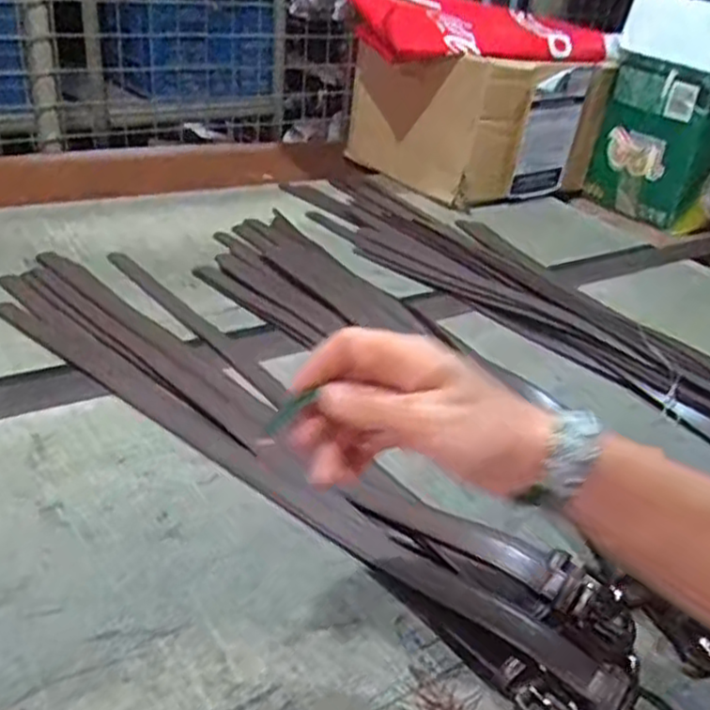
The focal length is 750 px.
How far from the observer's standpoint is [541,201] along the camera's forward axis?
1.257 m

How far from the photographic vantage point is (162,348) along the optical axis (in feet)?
2.463

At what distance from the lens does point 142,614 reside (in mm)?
486

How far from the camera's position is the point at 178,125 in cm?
231.4

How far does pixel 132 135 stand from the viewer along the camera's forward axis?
89.94 inches

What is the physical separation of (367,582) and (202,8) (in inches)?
80.24

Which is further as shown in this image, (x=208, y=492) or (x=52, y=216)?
(x=52, y=216)

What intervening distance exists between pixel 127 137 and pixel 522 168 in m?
1.448

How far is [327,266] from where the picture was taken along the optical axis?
93.6 centimetres

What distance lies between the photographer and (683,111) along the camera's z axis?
1195 mm

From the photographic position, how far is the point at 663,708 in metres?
0.453

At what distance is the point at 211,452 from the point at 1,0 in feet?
3.120

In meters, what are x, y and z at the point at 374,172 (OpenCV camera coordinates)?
(0.035, -0.330, 1.350)

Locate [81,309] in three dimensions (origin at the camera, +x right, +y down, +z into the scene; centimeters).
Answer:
(-29.8, -5.0, 81.5)

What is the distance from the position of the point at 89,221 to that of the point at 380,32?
0.520m

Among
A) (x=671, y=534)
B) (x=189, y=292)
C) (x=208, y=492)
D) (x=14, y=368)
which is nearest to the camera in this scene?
(x=671, y=534)

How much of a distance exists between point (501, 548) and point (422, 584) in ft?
0.202

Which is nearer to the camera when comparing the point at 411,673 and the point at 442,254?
the point at 411,673

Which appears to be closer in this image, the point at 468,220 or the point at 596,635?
the point at 596,635

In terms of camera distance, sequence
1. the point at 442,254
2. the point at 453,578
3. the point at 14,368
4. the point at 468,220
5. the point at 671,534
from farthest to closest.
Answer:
1. the point at 468,220
2. the point at 442,254
3. the point at 14,368
4. the point at 453,578
5. the point at 671,534

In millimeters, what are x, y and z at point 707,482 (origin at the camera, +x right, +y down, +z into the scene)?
(176, 64, 373)

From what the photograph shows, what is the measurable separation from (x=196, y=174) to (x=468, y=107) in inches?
18.97

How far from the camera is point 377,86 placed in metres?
1.331
